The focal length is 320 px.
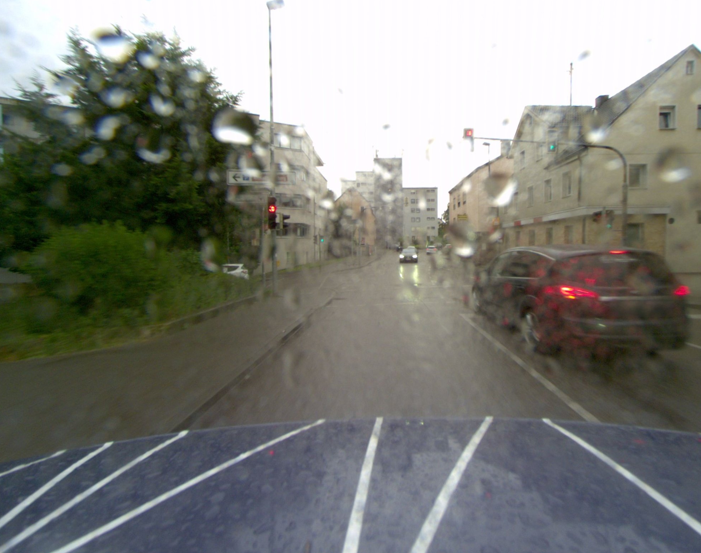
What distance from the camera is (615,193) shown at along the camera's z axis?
1422 cm

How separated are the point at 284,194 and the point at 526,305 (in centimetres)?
3059

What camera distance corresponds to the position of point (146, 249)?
21.9ft

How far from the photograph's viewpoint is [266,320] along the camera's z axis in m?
8.15

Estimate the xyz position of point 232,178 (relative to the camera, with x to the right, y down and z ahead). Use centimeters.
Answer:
(-384, -324, 1095)

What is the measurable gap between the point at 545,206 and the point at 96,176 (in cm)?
2142

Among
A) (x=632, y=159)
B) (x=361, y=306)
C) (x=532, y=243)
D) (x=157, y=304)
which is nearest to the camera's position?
(x=157, y=304)

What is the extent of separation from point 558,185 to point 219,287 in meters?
18.0

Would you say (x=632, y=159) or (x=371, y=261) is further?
(x=371, y=261)

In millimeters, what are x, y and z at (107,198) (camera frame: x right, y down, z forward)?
(-8303, -2727, 11929)

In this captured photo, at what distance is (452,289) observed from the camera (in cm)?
1331

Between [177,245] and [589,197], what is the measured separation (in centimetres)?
1824

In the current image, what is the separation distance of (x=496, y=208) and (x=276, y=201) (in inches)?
991

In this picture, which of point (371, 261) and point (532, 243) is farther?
point (371, 261)

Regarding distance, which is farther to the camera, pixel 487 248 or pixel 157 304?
pixel 487 248

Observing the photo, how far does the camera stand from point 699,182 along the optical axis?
13723 mm

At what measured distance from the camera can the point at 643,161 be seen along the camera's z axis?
45.7ft

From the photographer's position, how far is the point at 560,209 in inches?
666

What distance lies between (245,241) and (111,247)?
23127 mm

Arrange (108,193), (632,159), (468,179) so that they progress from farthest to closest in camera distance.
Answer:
(468,179)
(632,159)
(108,193)

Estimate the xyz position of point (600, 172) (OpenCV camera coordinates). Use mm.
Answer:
(12033, -4981, 14202)

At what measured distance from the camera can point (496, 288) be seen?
6000 mm

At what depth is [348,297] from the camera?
41.3 feet
